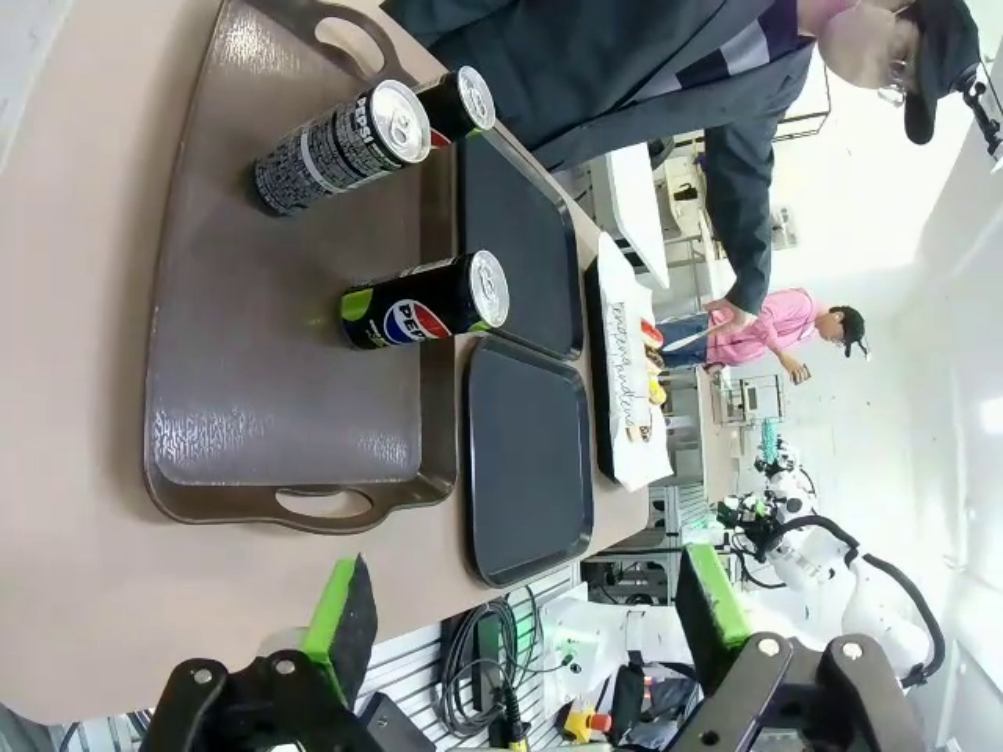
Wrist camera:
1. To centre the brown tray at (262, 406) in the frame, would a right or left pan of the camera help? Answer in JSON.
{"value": "left"}
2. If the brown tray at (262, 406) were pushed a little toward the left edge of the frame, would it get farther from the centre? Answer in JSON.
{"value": "yes"}
